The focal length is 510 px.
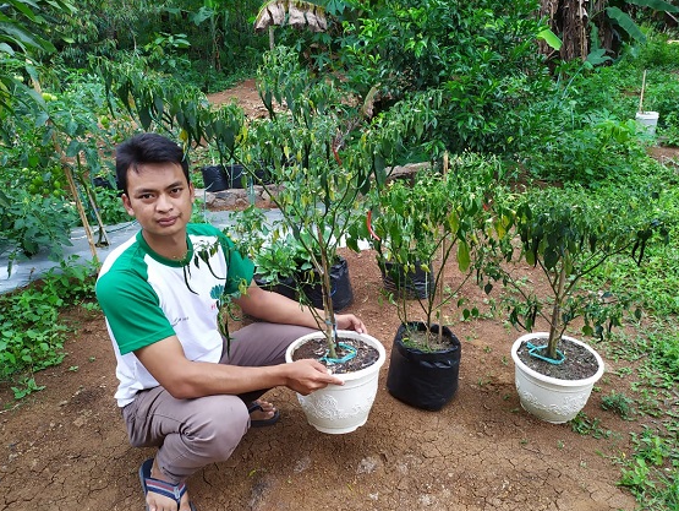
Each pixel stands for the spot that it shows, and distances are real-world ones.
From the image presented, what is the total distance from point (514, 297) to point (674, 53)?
28.9 feet

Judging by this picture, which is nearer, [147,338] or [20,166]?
[147,338]

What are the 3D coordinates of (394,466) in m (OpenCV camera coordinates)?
(0.22, 0.83, 2.06)

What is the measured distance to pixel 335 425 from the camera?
200cm

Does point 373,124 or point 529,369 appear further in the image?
point 529,369

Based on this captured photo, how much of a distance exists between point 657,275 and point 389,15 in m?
3.09

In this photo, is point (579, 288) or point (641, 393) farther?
point (579, 288)

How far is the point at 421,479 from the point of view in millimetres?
1996

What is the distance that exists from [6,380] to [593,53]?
364 inches

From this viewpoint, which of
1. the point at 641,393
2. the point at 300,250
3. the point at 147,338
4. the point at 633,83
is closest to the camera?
the point at 147,338

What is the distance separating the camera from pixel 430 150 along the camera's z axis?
445 cm

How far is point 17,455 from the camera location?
2204 mm

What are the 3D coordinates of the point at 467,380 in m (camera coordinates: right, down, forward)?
(0.64, 0.62, 2.58)

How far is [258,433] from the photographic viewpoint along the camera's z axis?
2.25m

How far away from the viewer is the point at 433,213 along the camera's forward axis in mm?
1885

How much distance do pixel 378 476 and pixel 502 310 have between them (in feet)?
5.10

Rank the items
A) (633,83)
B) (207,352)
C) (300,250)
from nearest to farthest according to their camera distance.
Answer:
(207,352) < (300,250) < (633,83)

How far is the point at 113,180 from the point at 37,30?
0.98 meters

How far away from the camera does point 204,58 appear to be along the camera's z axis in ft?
39.5

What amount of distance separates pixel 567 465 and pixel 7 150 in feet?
12.4

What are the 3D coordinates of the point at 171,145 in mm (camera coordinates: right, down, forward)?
(-566, -372, 1730)

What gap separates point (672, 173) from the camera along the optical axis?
531 cm

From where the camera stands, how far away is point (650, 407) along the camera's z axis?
2368 millimetres
